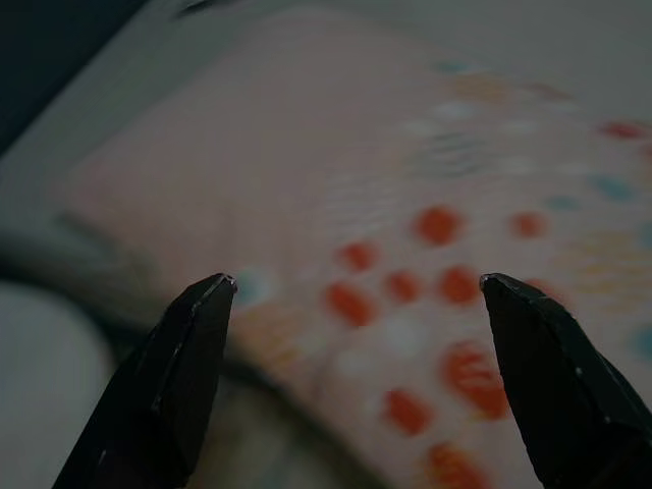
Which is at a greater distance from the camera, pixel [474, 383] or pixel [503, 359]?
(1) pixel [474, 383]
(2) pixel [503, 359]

(1) pixel [474, 383]

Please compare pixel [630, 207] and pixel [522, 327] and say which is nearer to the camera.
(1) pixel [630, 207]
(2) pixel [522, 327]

(2) pixel [522, 327]

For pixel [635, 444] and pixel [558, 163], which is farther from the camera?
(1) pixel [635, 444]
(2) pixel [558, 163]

(2) pixel [558, 163]

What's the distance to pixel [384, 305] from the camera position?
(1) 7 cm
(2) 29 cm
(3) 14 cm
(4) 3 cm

(2) 29 cm

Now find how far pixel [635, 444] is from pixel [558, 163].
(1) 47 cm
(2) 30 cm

(2) 30 cm

